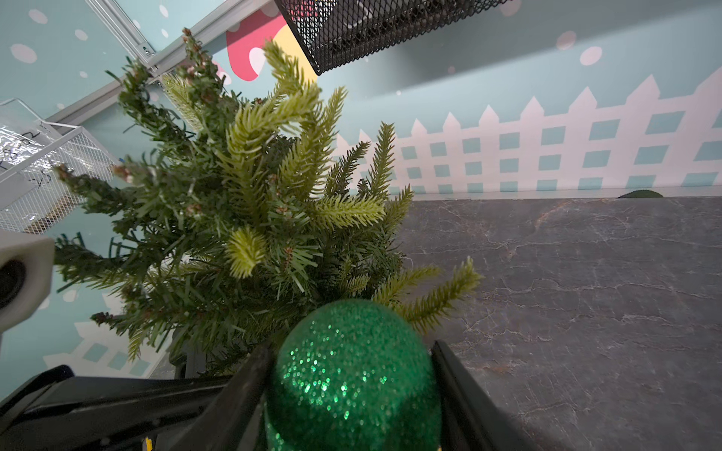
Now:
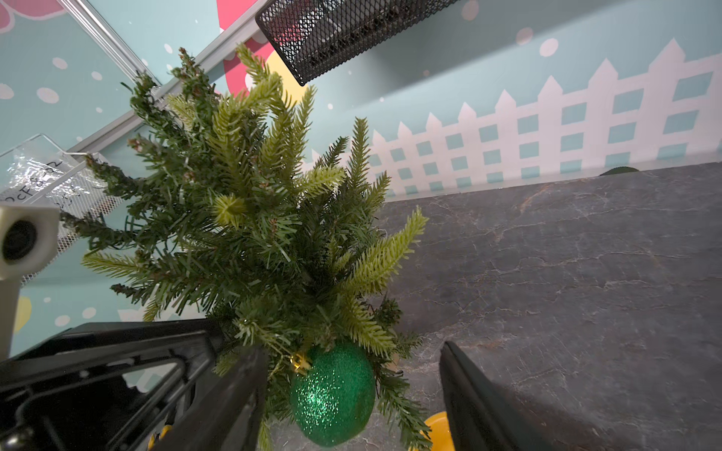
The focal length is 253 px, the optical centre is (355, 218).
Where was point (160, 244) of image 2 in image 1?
[153, 269]
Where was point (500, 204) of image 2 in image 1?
[513, 217]
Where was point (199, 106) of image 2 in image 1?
[209, 116]
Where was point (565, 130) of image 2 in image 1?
[591, 146]
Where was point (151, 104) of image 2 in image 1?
[145, 101]
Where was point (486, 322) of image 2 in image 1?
[494, 344]
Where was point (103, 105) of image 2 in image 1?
[88, 69]
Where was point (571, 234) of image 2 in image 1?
[588, 259]
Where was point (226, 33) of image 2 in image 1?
[231, 2]
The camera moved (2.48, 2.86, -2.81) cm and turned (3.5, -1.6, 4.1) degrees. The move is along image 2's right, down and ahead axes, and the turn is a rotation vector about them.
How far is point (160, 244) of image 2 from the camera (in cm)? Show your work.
Same point in image 1: (153, 269)
Lens distortion: small
Without the rotation = (153, 269) rotated by (-3.5, 1.6, -4.1) degrees = (166, 298)
Parallax in y = 298 - 244 = 54 px
Pixels from centre = 298 - 218 = 80 px
Depth = (focal length · move down - pixels from centre · move ahead) / parallax = (253 · 2.86 - 80 · (-2.81)) / 54 = (723.58 - (-224.8)) / 54 = 948.38 / 54 = 17.6 cm
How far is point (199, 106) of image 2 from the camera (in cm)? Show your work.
Same point in image 1: (209, 116)
Lens distortion: small, but non-square pixels can throw off triangulation
Depth by eye ≈ 14.1 cm
